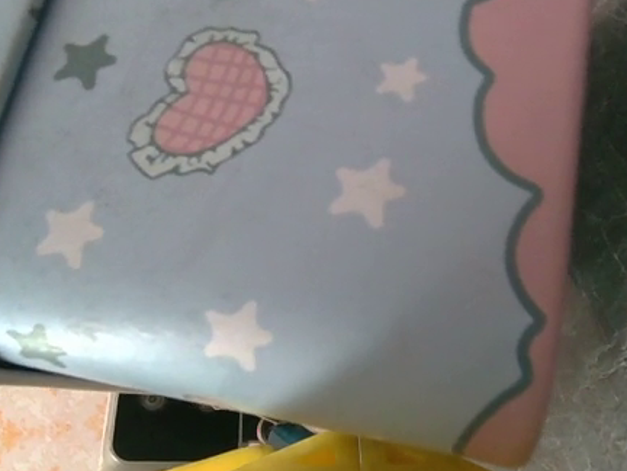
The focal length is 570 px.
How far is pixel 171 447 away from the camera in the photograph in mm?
184

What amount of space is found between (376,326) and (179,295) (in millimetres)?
20

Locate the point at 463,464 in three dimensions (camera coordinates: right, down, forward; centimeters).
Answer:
(2.0, 3.1, 7.4)

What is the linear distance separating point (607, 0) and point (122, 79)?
14.5cm

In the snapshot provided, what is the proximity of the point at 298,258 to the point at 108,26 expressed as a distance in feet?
0.117

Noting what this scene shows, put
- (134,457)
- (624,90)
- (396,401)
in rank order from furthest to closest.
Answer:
(134,457)
(624,90)
(396,401)

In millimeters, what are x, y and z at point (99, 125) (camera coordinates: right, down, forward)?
(-23, -12, 64)

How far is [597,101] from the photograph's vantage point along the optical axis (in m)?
0.161

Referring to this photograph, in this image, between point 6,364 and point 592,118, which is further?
point 592,118

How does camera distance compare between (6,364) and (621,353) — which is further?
(621,353)

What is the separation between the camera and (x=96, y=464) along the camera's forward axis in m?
0.687

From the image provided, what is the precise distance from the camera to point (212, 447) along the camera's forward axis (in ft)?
0.622

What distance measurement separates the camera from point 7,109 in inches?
2.62

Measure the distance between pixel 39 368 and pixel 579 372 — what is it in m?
0.171

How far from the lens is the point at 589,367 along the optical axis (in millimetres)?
177

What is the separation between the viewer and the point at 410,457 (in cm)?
7.7

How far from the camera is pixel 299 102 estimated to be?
60mm

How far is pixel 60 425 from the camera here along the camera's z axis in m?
0.696

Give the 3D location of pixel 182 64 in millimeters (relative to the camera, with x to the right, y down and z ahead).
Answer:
(-14, -19, 64)

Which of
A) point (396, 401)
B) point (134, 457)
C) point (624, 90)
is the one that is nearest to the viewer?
point (396, 401)

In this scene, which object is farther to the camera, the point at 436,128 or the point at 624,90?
the point at 624,90

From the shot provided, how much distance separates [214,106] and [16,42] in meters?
0.025
